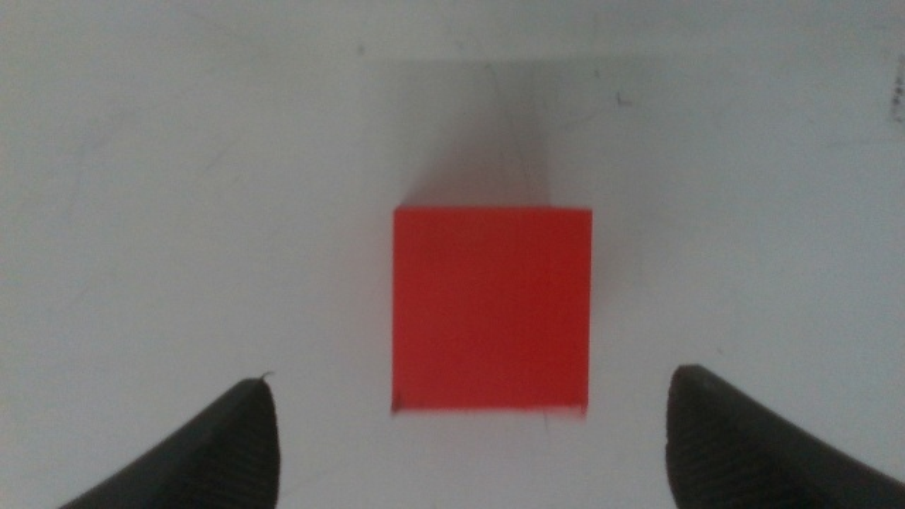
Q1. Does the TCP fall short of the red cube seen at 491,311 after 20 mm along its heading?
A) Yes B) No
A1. A

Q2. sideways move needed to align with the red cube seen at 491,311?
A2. right by 4 mm

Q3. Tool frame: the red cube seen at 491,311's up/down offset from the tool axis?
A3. up by 3 mm

